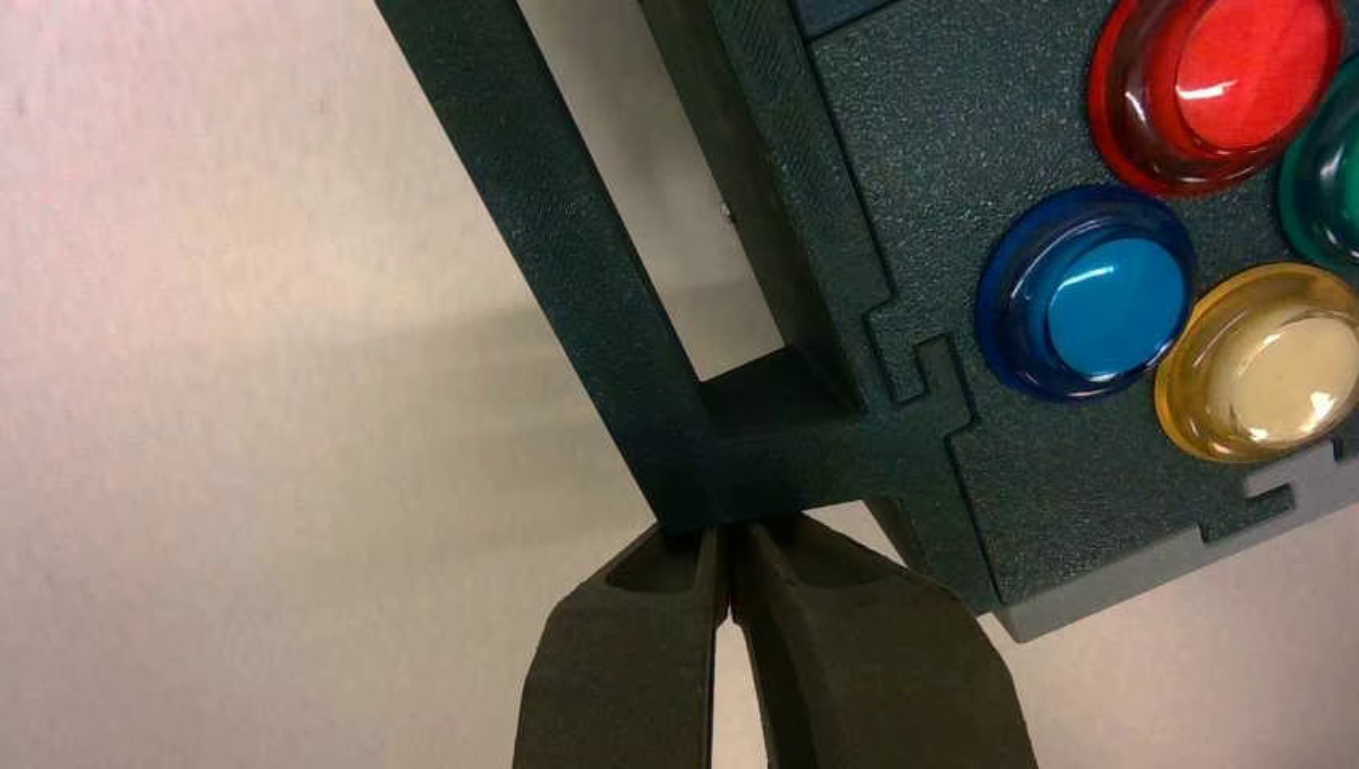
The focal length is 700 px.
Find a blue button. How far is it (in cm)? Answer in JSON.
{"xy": [1087, 279], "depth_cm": 9.7}
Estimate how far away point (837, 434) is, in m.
0.107
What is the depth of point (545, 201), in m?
0.090
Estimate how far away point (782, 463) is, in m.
0.108
